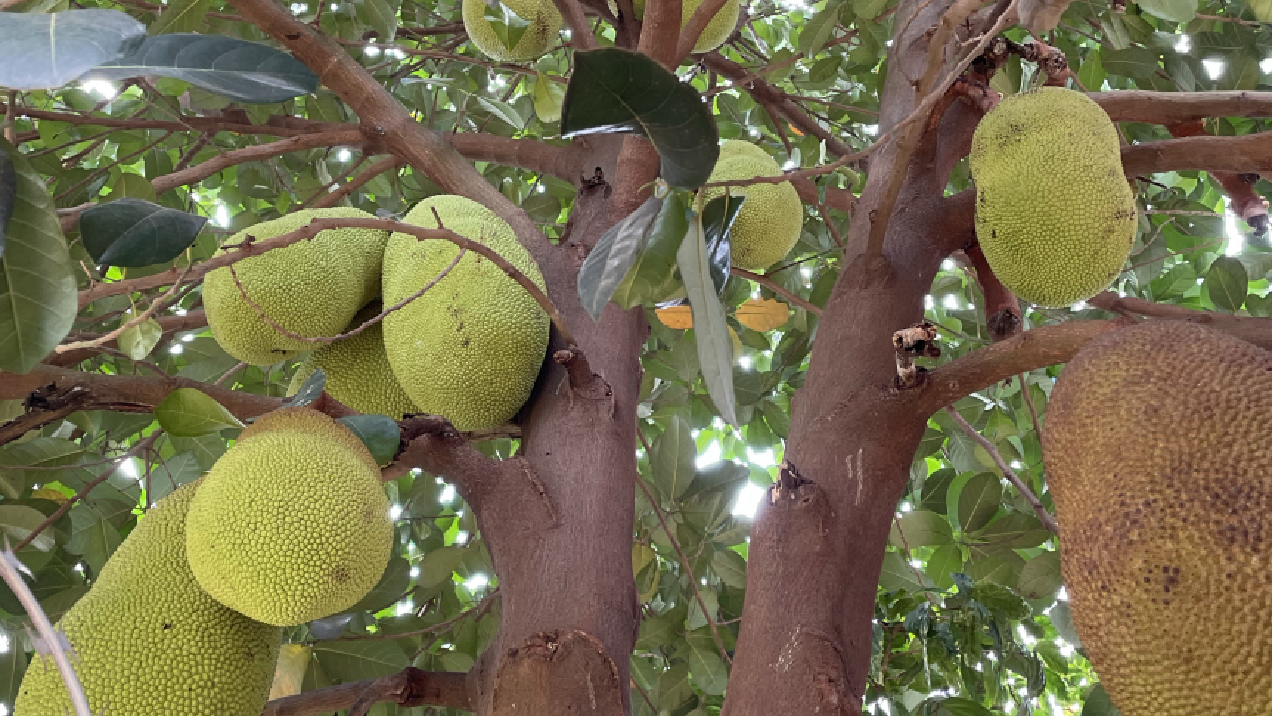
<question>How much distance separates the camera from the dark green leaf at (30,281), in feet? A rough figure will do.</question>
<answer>roughly 4 feet</answer>
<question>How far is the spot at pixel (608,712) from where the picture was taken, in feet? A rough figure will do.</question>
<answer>roughly 4 feet</answer>
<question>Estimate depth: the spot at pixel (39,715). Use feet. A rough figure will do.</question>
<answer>roughly 4 feet</answer>
